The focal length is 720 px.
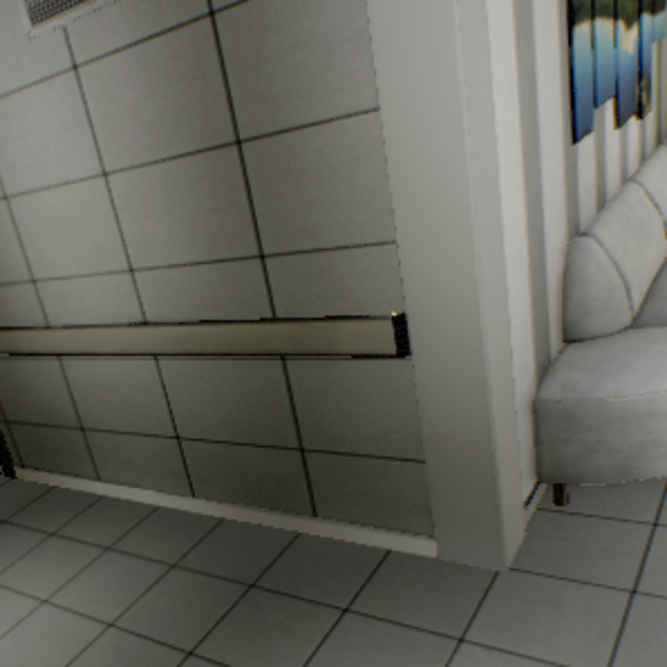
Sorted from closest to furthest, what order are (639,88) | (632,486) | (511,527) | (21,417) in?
(511,527) → (632,486) → (21,417) → (639,88)

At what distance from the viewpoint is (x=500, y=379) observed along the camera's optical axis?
3.08m

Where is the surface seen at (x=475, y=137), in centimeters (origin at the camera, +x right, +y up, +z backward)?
(45, 66, -276)

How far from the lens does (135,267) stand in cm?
363

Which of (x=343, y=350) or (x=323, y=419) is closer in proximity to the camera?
(x=343, y=350)

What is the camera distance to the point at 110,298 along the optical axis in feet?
12.4

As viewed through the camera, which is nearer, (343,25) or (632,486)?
(343,25)

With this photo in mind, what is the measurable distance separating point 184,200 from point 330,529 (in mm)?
1768

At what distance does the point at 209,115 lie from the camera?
313 cm

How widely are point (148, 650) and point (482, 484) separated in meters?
1.62

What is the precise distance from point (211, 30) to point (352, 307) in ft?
4.09

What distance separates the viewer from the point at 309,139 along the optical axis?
297 cm

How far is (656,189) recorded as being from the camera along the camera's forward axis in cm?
519

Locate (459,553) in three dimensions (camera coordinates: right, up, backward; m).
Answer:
(0.54, -1.00, -3.31)

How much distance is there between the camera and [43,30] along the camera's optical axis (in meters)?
3.35

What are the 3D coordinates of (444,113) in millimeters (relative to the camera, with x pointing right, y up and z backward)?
(340, 729, -2695)

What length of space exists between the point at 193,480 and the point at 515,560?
1.75 metres

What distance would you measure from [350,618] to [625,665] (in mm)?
1009

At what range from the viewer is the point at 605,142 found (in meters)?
4.75

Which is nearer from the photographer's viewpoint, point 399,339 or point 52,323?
point 399,339

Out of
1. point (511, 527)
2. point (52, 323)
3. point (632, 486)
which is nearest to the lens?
point (511, 527)

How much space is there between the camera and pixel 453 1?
257cm

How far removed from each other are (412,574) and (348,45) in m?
2.20
